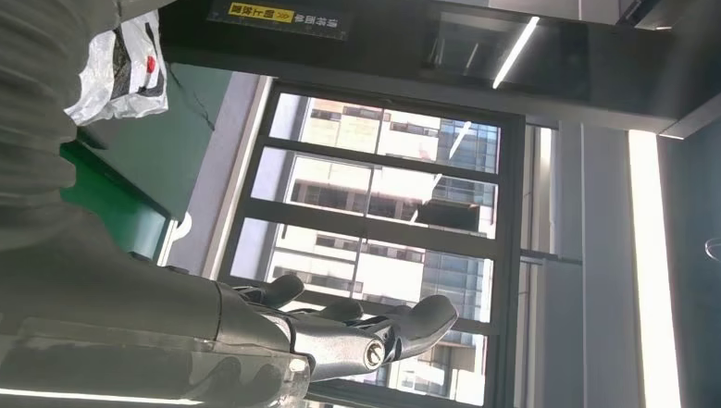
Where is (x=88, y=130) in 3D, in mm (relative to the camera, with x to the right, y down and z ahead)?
(-353, -95, 502)

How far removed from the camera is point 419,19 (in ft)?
1.906

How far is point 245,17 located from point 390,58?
0.732 ft

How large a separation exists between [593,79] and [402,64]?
26.0cm

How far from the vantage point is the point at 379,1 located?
59.4 cm

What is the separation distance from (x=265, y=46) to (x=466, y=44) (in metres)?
0.287

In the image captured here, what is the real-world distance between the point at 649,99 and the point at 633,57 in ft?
0.208

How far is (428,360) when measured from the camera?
9.587 ft

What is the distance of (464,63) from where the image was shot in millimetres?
556

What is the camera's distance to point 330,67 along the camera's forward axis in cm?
56.6

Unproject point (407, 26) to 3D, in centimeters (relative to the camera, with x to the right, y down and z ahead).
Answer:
(6.8, -25.8, 57.9)

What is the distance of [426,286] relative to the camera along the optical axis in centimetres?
315.4

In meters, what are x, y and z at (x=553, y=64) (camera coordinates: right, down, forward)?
(0.264, -0.192, 0.554)

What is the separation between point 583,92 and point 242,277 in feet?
10.235

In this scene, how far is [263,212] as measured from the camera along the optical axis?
344.2 cm

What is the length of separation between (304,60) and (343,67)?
2.28 inches

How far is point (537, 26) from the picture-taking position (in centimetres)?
57.0

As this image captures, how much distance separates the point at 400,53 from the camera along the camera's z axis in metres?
0.568
